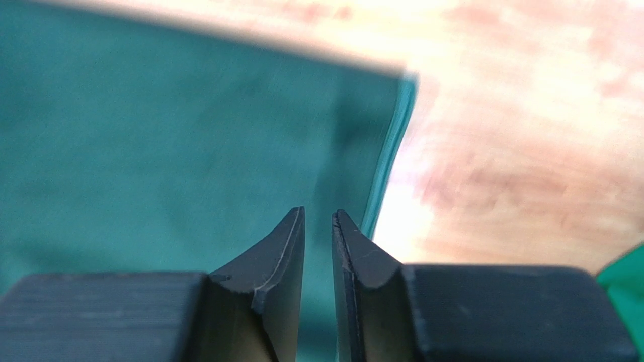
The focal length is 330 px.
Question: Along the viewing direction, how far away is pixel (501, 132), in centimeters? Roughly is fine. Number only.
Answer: 17

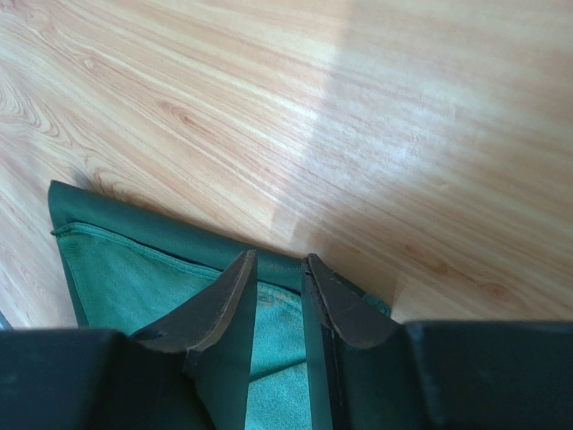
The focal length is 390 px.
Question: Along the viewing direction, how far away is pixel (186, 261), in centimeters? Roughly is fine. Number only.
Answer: 20

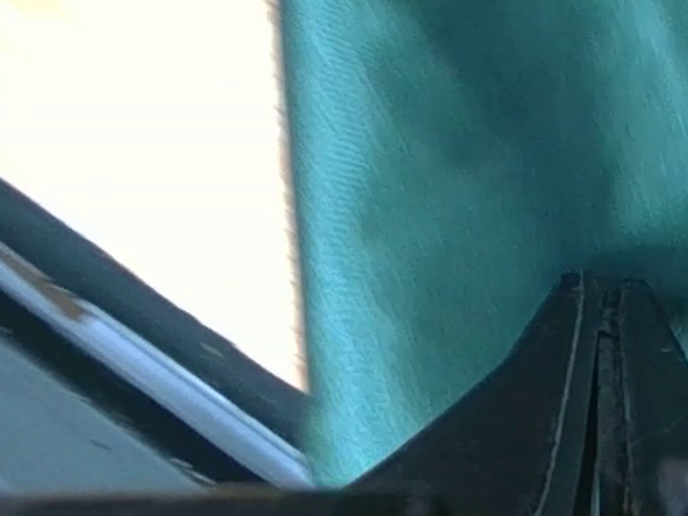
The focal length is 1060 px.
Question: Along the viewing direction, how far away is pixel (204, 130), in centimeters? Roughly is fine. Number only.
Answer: 19

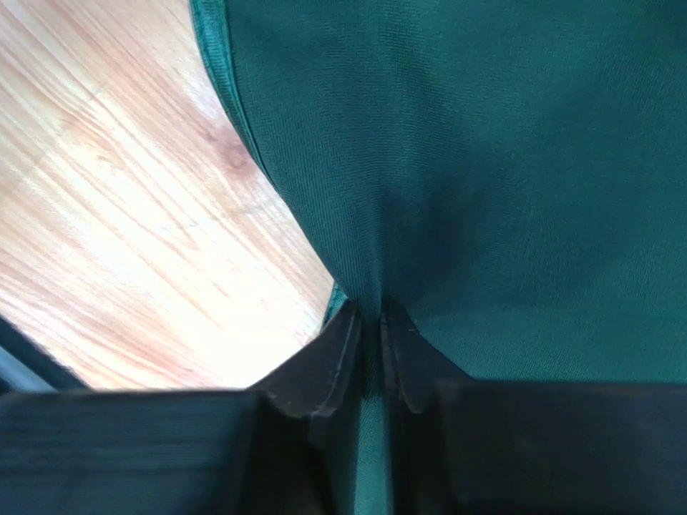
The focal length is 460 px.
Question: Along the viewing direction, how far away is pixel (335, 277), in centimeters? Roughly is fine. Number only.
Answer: 15

